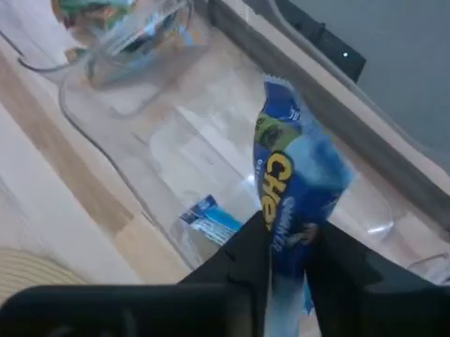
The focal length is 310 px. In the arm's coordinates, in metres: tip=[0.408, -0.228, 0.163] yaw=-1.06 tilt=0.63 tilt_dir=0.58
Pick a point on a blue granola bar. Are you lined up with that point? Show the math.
Blue granola bar: at (286, 188)
Where the gripper would land if it went straight down: (285, 221)
Gap right in the image: about -0.001 m
Gap up in the image: about 0.005 m
Image right, in the arm's axes = (cos(yaw), sin(yaw)) = (cos(-1.06), sin(-1.06)) = (0.489, -0.872)
Image up, in the arm's axes = (-sin(yaw), cos(yaw)) = (0.872, 0.489)
Move = gap right * image right + gap up * image up = -0.001 * (0.489, -0.872) + 0.005 * (0.872, 0.489) = (0.004, 0.003) m
New position = tip + move = (0.408, -0.228) + (0.004, 0.003) = (0.412, -0.225) m
Length of the move = sqrt(0.004^2 + 0.003^2) = 0.005 m
Lined up (within 0.02 m)? 0.005 < 0.02, so yes
